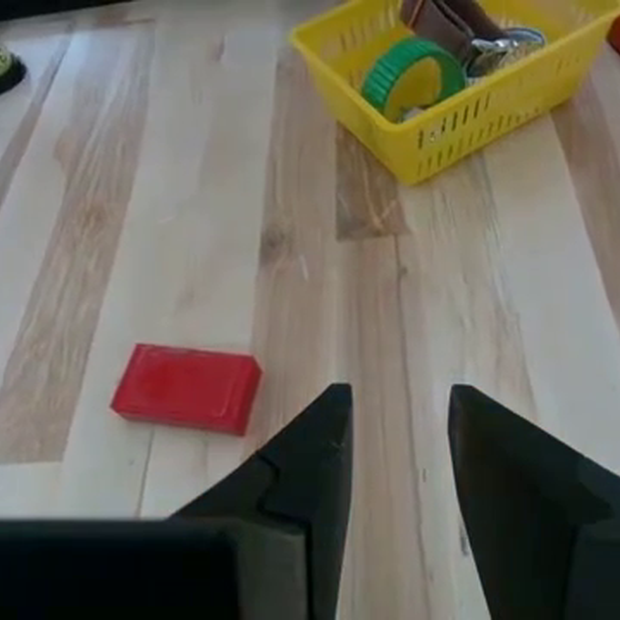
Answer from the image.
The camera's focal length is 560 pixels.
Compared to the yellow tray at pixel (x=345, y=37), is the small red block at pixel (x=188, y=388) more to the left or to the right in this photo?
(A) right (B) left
B

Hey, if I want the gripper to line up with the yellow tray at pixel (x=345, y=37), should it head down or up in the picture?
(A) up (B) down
A

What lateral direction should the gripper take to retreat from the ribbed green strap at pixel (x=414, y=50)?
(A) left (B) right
A

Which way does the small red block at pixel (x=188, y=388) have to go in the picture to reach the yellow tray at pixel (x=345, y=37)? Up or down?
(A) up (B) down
A

